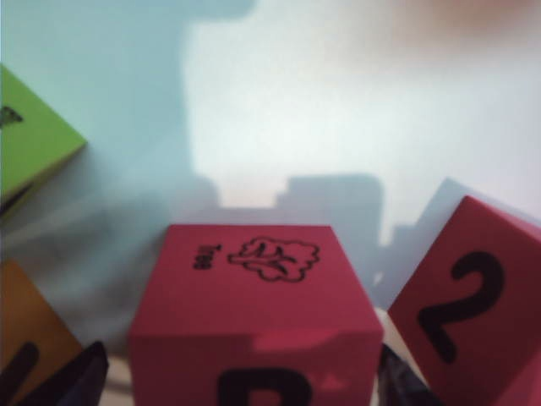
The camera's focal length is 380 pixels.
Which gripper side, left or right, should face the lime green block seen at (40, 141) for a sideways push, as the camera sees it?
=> Left
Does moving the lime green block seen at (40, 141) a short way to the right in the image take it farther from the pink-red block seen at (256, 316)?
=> No
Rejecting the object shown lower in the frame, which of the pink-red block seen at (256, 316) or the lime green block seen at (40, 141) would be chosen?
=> The lime green block
